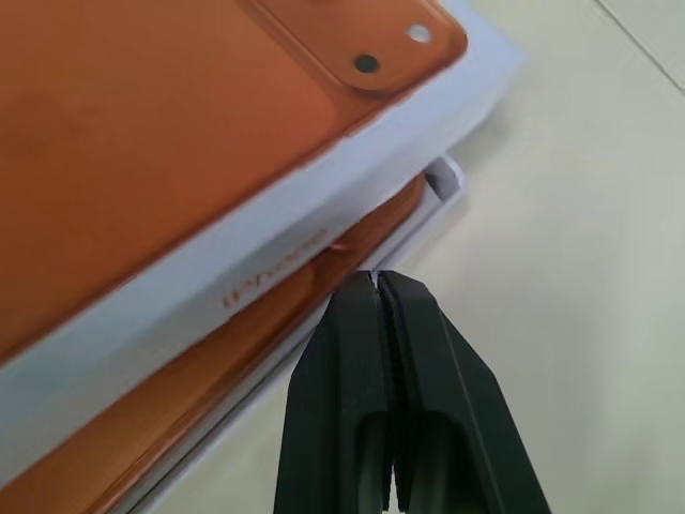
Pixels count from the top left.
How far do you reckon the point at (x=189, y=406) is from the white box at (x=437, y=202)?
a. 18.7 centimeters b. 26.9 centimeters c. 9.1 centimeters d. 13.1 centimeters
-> c
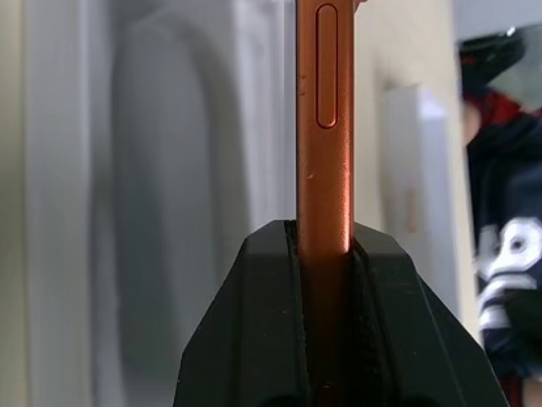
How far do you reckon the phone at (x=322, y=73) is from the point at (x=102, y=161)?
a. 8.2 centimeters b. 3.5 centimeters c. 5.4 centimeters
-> a
